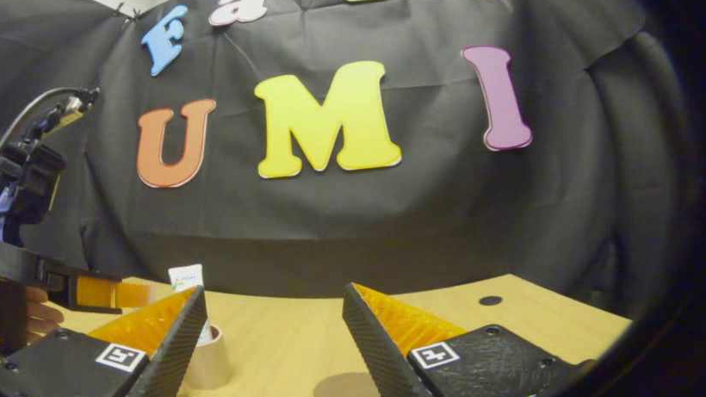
So how far away from us is the surface at [411, 108] in this picture? Reply in plain English.
Roughly 24.5 inches.
depth check: the surface at [318, 107] vs the surface at [436, 300], which is farther
Reply in plain English.
The surface at [318, 107] is farther.
Does the surface at [84, 149] or the surface at [271, 332] sit farther from the camera? Reply in plain English.
The surface at [84, 149] is farther.
Checking: how far is the surface at [259, 83] from my camera right now? Reply in plain English.
About 27.5 inches.
